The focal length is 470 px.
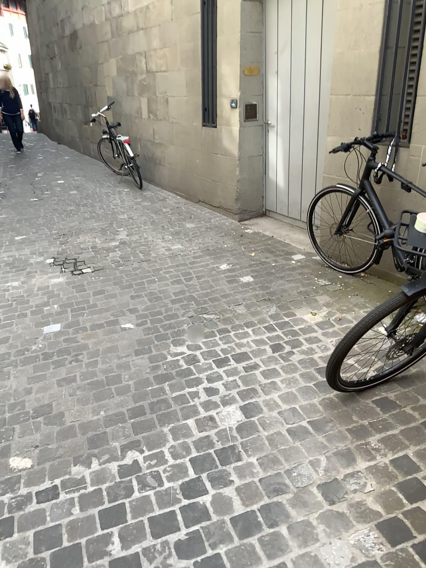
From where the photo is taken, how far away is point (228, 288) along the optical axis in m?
3.53

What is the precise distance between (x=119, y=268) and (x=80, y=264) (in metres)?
0.42

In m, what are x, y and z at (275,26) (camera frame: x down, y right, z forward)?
(-2.39, 0.60, 4.49)

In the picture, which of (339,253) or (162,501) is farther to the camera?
(339,253)

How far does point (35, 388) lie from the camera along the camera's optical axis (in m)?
2.53

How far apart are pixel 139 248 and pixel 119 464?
8.93 feet

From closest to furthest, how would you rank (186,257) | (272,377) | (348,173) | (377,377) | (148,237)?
(377,377)
(272,377)
(348,173)
(186,257)
(148,237)

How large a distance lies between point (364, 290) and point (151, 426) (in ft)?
6.06

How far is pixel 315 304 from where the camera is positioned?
3.18 metres

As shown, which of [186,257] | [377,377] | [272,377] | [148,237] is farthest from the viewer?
[148,237]

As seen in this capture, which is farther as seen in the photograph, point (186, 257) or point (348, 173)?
point (186, 257)

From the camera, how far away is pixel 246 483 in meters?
1.85

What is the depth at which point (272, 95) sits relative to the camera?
186 inches

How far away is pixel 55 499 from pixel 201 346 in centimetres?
120

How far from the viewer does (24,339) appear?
303 cm

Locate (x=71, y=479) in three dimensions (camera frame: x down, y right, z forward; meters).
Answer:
(0.82, -0.58, 1.93)

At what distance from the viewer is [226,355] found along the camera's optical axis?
270 centimetres

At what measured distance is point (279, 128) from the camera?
4.75m

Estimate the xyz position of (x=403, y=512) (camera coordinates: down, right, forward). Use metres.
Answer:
(0.84, 0.68, 1.68)

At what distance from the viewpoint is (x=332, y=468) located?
6.19 ft

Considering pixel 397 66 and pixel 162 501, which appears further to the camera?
pixel 397 66

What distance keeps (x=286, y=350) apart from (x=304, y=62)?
2.79 meters

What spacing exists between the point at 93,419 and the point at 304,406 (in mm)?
1010
